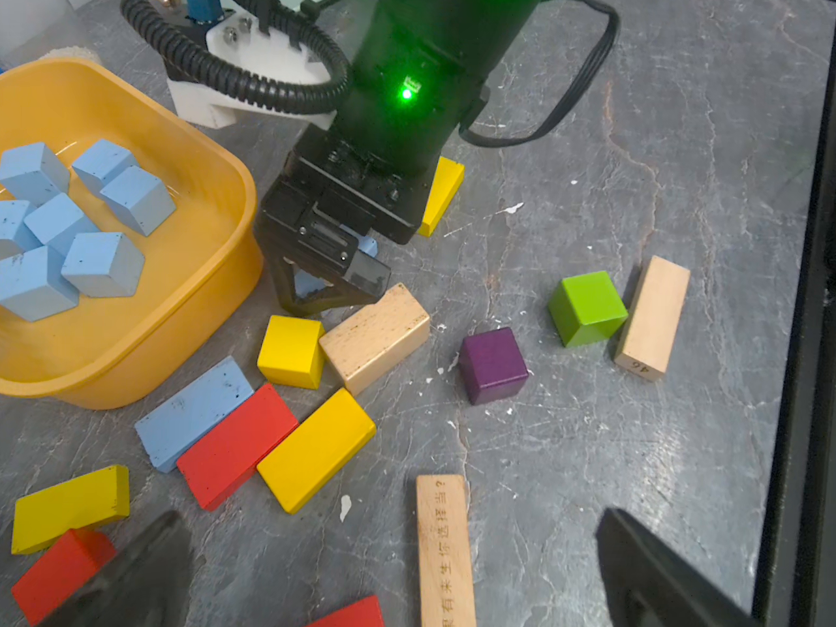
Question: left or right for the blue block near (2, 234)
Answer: Left, no doubt.

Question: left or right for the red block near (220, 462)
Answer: Left, no doubt.

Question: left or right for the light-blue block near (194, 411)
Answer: Left, no doubt.

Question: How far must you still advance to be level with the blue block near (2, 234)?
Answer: Something like 20.3 centimetres.

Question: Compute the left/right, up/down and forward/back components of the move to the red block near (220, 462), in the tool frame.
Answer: The hand-frame displacement from the fingertips to the red block near (220, 462) is 9.0 centimetres to the left, 10.0 centimetres down and 10.1 centimetres forward.

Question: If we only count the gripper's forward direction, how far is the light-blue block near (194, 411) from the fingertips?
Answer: Estimated 12.3 centimetres.

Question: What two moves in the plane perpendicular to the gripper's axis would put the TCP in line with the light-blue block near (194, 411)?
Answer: It's 11.0 centimetres to the left and 8.7 centimetres down in the gripper's frame.

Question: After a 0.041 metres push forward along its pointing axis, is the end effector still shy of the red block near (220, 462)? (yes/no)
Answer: Yes.

